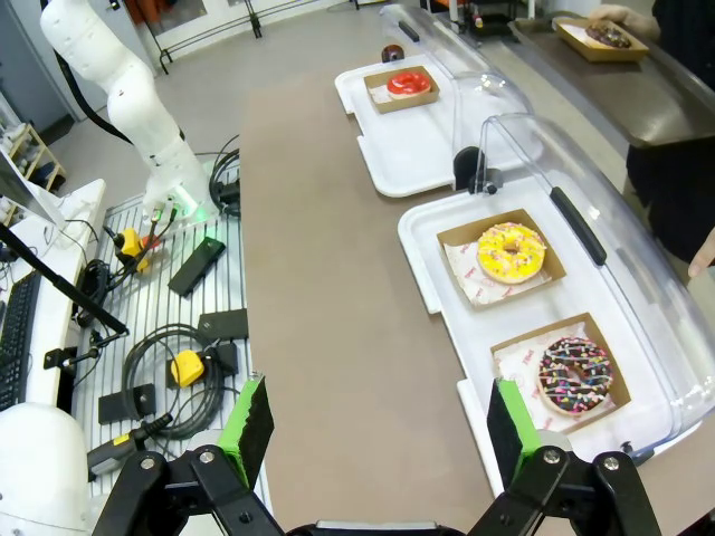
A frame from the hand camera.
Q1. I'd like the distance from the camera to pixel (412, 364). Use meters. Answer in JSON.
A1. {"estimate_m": 0.502}

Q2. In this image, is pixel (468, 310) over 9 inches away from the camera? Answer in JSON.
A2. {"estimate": true}

